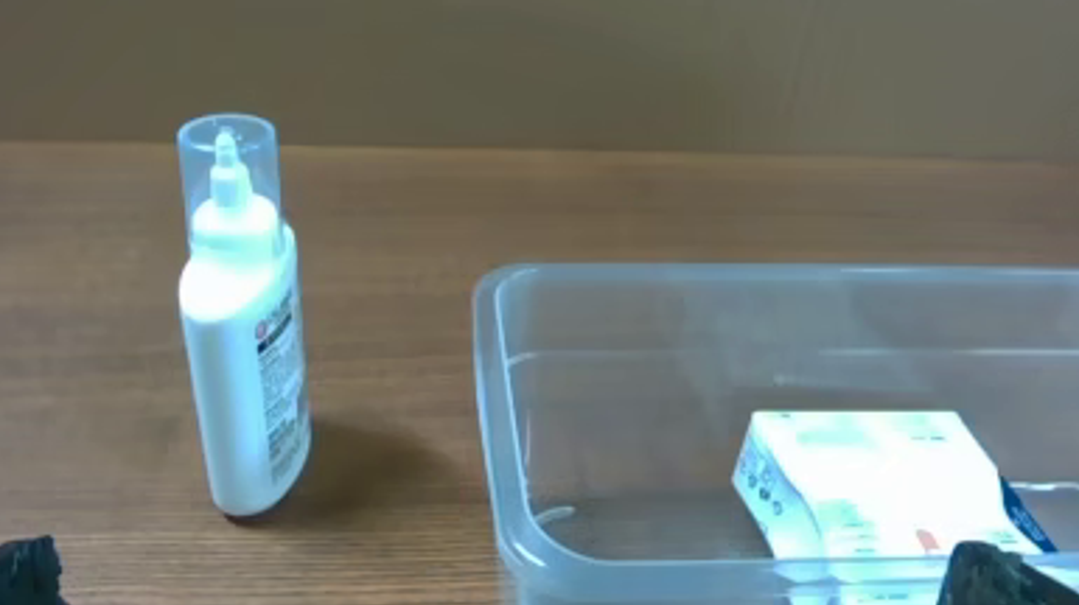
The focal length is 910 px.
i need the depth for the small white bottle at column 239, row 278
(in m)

It's roughly 0.286 m from the lens.

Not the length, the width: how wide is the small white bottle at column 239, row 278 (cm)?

Approximately 3.7 cm.

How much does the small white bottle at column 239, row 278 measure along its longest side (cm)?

I'd put the small white bottle at column 239, row 278 at 14.1 cm.

